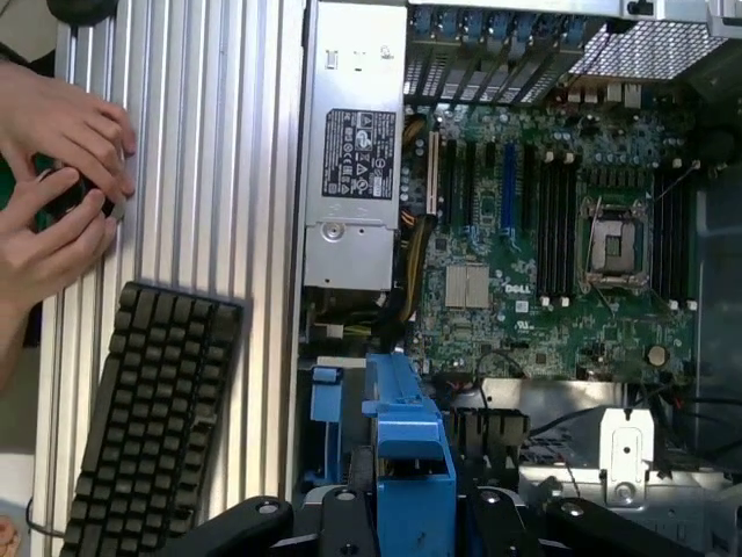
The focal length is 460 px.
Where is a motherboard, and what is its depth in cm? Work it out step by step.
Location: (545, 255)
Opposite edges: (548, 108), (548, 377)
Apparent size = 377 - 108 = 269 px
Actual size ≈ 28.4 cm
Depth = focal length · actual size / apparent size = 460 · 28.4 / 269 = 48.6 cm
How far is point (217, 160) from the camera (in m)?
0.490
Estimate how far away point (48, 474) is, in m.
0.483
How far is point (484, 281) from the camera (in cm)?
46.8
